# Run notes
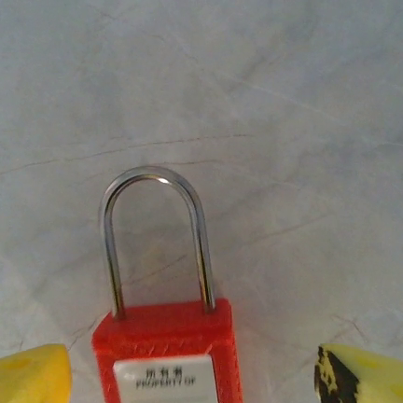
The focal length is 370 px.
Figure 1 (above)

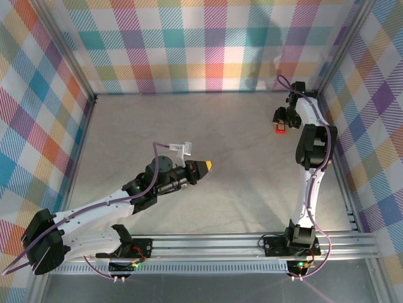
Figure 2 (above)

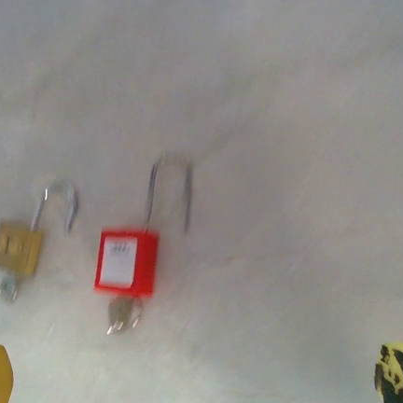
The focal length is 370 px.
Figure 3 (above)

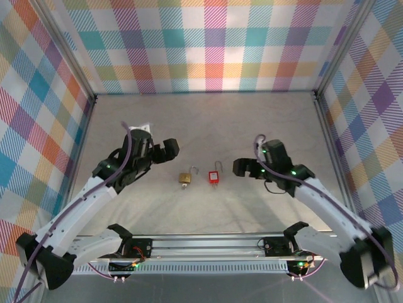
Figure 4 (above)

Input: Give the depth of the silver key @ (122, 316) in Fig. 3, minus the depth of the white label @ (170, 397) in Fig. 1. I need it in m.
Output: 0.170 metres
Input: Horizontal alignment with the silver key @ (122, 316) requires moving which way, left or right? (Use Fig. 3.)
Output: left
